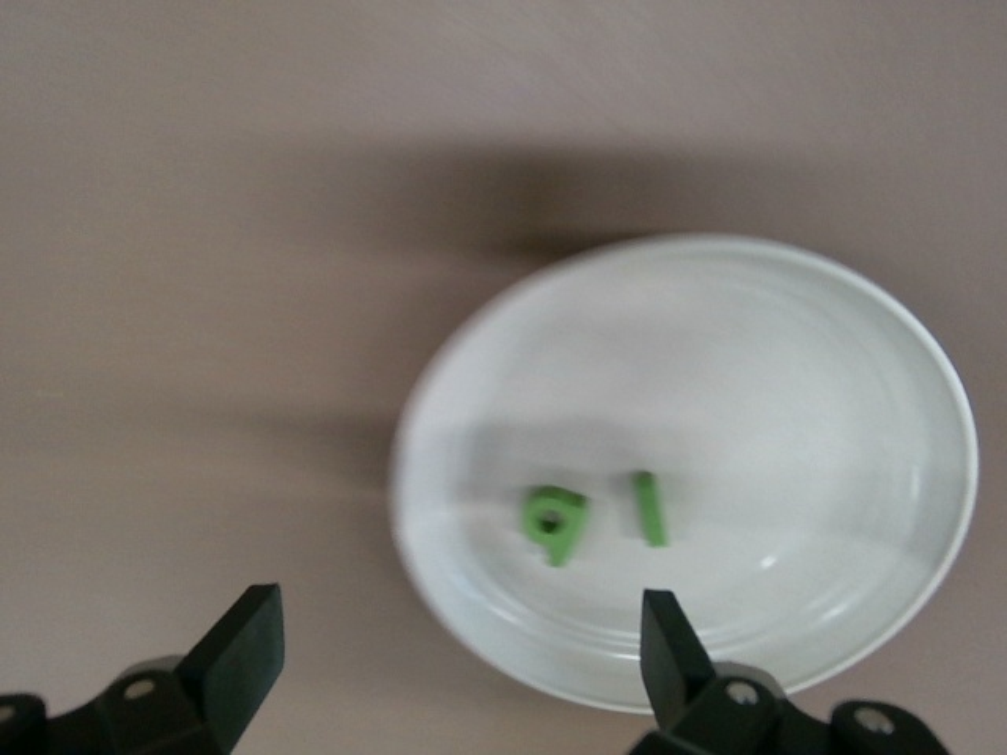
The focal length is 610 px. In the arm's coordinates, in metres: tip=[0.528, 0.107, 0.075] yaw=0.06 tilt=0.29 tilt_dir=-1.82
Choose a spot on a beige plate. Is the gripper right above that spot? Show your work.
Beige plate: at (820, 364)
Going straight down, the gripper lands at: (494, 461)
Error right in the picture ≈ 0.112 m
Error up in the picture ≈ 0.042 m
Picture right, in the arm's axes = (cos(yaw), sin(yaw)) = (cos(0.06), sin(0.06)) = (0.998, 0.060)
Picture up, in the arm's axes = (-sin(yaw), cos(yaw)) = (-0.060, 0.998)
Move = error right × picture right + error up × picture up = 0.112 × (0.998, 0.060) + 0.042 × (-0.060, 0.998) = (0.109, 0.049) m
New position = tip + move = (0.528, 0.107) + (0.109, 0.049) = (0.637, 0.156) m
Distance to move = √(0.109² + 0.049²) = 0.120 m
Lined up (within 0.02 m)? 0.120 ≥ 0.02, so no
